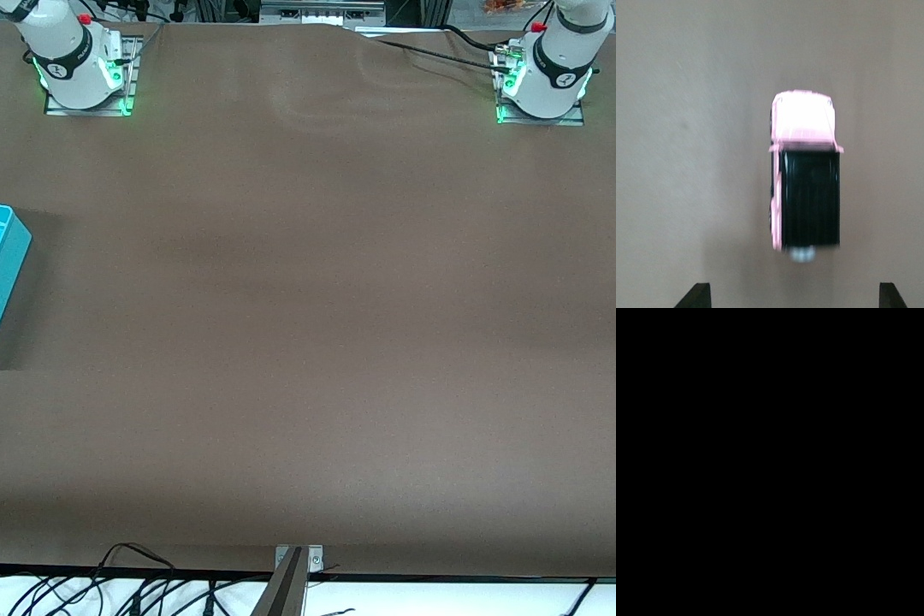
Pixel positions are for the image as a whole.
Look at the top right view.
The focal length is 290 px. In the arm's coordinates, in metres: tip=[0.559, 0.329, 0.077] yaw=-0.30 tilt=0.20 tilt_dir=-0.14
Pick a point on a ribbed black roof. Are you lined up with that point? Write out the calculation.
Ribbed black roof: at (809, 194)
Spot straight below the gripper: (783, 248)
Error right in the picture ≈ 0.008 m
Error up in the picture ≈ 0.054 m
Picture right, in the arm's axes = (cos(yaw), sin(yaw)) = (cos(-0.30), sin(-0.30)) = (0.955, -0.296)
Picture up, in the arm's axes = (-sin(yaw), cos(yaw)) = (0.296, 0.955)
Move = error right × picture right + error up × picture up = 0.008 × (0.955, -0.296) + 0.054 × (0.296, 0.955) = (0.024, 0.049) m
Target = tip + move = (0.559, 0.329) + (0.024, 0.049) = (0.583, 0.378) m
Distance to move = √(0.024² + 0.049²) = 0.055 m
Lined up (within 0.02 m)? 0.055 ≥ 0.02, so no
